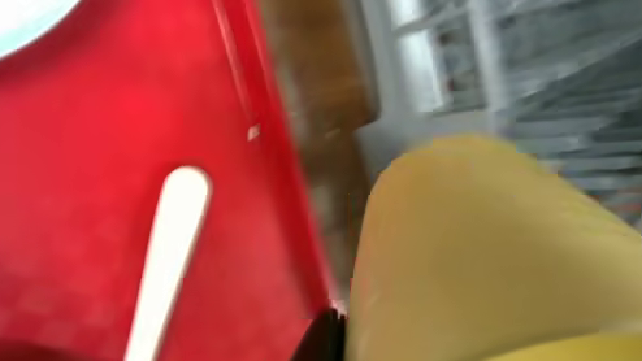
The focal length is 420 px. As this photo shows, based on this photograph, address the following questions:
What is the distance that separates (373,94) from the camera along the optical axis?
0.283m

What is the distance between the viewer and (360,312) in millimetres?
77

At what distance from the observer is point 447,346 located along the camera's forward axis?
5.5cm

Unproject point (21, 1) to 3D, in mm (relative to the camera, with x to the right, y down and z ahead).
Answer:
(-116, -70, 171)

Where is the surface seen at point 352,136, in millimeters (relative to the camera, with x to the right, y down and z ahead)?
(22, -29, 279)

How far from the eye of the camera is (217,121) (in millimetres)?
224

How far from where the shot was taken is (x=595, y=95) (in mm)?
443

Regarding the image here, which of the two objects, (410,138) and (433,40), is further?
(410,138)

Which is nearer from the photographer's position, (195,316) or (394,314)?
(394,314)

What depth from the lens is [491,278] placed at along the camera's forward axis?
6.2cm

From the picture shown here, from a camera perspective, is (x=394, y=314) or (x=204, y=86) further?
(x=204, y=86)

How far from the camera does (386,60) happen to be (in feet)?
0.818

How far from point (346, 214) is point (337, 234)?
0.014 m

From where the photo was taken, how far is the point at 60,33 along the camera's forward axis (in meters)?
0.184

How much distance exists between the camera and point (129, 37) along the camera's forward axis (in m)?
0.200

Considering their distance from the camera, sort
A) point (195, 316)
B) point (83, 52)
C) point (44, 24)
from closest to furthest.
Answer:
point (44, 24)
point (83, 52)
point (195, 316)

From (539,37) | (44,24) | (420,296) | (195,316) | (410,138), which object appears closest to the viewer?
(420,296)

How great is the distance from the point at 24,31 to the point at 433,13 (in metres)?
0.183

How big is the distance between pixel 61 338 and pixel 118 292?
0.027 meters

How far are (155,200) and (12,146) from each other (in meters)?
0.059

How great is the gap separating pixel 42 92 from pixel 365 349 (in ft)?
0.583

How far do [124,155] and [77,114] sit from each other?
0.082 ft

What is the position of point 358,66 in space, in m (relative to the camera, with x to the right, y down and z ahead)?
(0.025, -0.076, 0.281)
